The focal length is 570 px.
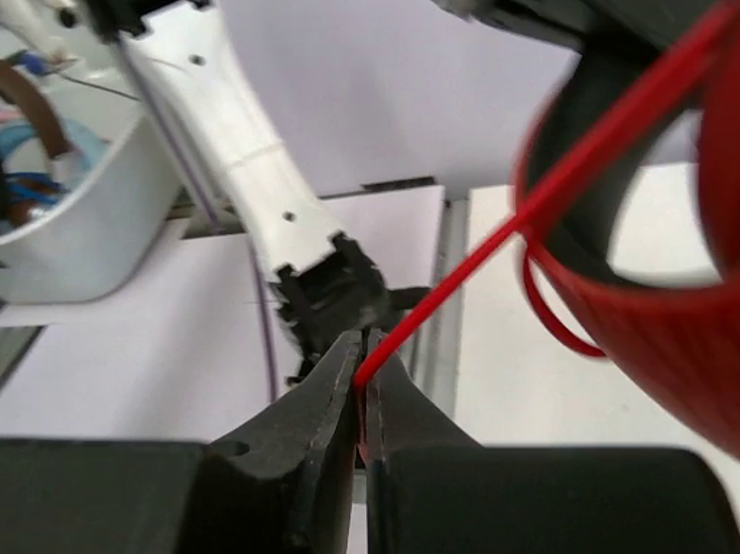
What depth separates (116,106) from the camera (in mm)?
778

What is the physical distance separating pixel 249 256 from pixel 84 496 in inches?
27.83

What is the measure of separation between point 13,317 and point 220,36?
57.3cm

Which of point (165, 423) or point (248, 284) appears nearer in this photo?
point (165, 423)

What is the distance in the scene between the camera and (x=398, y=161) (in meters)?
0.72

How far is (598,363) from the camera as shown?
18.16 inches

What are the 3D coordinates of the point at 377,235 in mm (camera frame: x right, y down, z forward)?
(9, -50, 682)

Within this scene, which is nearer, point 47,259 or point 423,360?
point 423,360

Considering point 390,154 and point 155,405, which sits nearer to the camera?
point 155,405

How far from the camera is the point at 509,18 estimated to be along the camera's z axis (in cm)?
17.8

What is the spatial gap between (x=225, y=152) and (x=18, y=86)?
1.091ft

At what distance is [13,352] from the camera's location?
0.71 metres

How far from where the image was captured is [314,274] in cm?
41.4

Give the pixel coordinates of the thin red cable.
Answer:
(469, 262)

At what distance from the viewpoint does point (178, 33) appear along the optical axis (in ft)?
1.25

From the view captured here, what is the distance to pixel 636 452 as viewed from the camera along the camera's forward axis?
35mm

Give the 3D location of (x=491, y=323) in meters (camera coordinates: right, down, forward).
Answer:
(0.115, 0.044, 0.529)

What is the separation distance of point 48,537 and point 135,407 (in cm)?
60.4
